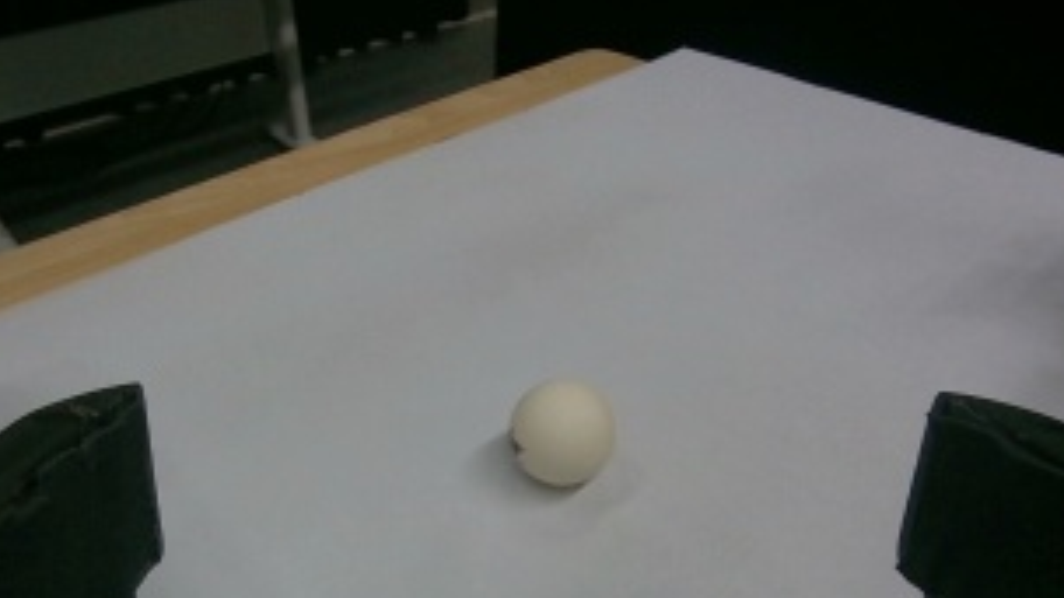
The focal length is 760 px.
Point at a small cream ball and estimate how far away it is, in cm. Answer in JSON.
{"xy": [558, 435], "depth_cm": 27.2}
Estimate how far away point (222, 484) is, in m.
0.297
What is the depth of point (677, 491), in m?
0.293
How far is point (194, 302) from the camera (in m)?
0.388
